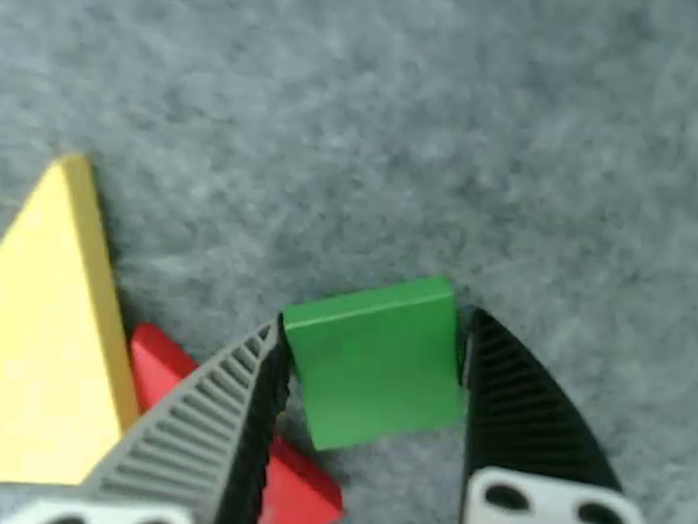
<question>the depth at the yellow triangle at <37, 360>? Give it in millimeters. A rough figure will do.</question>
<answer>101</answer>
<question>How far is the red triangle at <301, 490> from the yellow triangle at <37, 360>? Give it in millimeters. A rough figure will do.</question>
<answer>65</answer>
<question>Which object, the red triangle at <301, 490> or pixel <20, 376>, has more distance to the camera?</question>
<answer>red triangle at <301, 490></answer>
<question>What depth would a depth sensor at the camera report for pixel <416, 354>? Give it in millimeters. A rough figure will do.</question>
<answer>113</answer>
